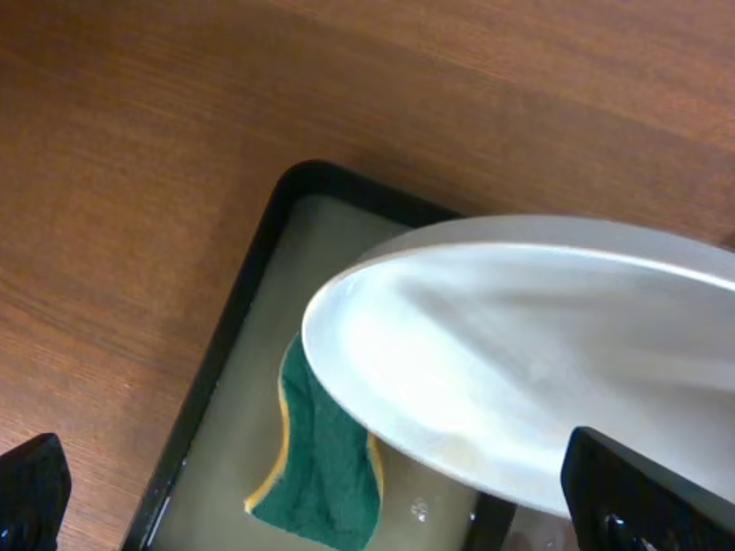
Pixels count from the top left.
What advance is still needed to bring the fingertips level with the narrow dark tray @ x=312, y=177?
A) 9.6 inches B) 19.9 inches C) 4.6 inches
A) 9.6 inches

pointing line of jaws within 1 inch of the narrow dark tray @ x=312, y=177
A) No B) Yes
B) Yes

